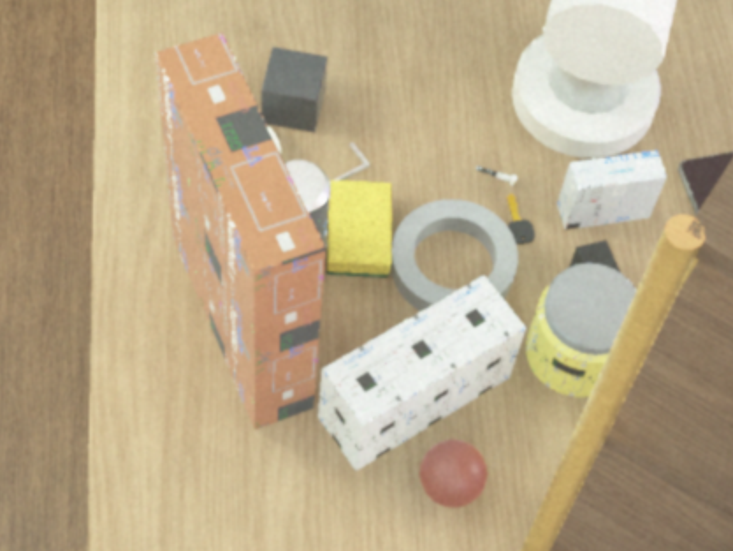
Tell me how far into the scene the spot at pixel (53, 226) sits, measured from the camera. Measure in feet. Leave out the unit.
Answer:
7.5
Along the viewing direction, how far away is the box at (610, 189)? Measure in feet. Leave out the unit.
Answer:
4.5
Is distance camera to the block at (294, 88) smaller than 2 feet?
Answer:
No.
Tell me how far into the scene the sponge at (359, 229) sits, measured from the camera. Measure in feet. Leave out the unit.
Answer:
4.6
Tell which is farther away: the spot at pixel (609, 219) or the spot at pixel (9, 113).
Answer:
spot at pixel (9, 113)
